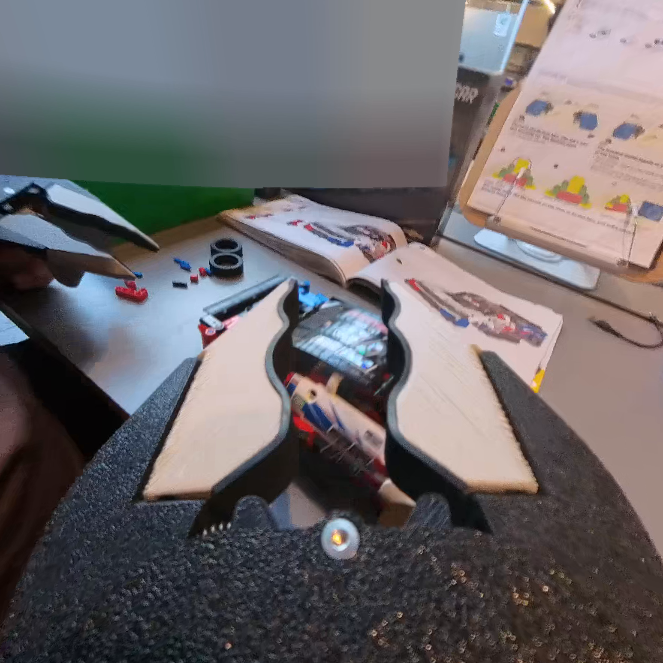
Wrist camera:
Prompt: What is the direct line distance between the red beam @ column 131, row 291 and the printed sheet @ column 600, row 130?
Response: Around 70.0 centimeters

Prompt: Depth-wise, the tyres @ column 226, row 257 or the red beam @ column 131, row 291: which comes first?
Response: The red beam

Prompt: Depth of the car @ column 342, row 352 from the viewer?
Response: Around 24.0 centimeters

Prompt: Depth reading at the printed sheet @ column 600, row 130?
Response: Around 50.7 centimeters

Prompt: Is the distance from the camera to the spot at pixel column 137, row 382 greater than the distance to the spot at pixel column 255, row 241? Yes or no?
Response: No

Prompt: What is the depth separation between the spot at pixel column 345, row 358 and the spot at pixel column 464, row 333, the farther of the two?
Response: Around 18.7 centimeters

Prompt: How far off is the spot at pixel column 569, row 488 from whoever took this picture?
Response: Around 6.2 centimeters

